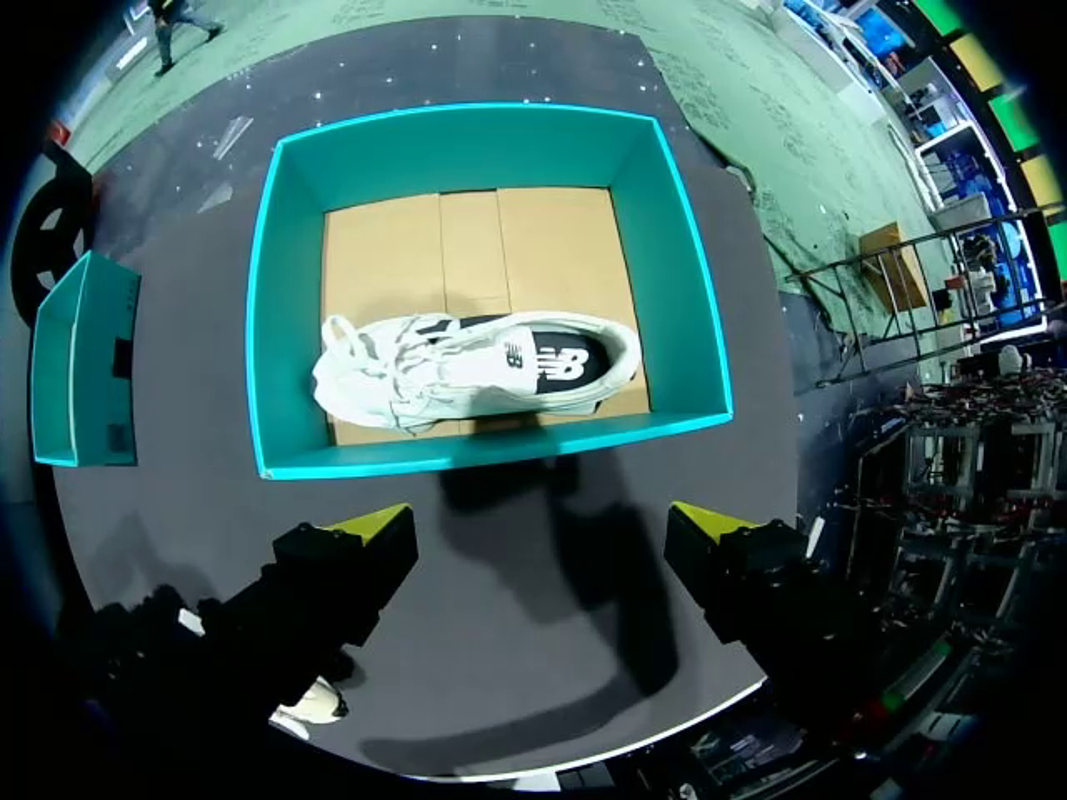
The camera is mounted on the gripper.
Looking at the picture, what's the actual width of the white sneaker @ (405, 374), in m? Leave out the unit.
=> 0.075
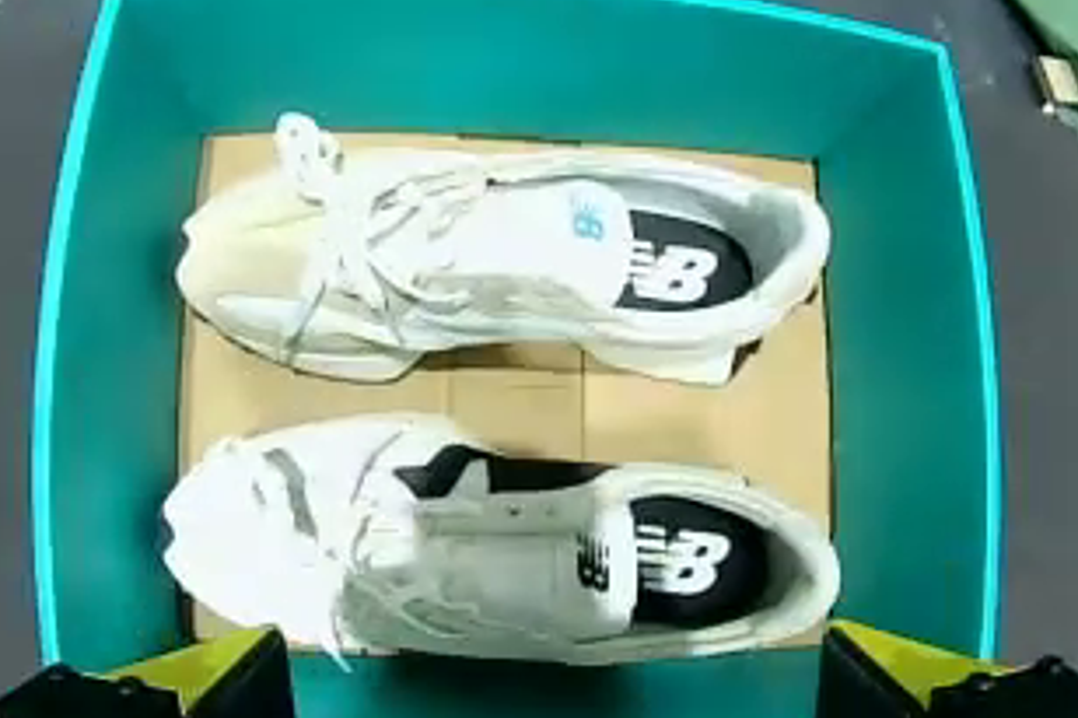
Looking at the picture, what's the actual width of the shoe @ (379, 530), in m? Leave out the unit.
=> 0.080
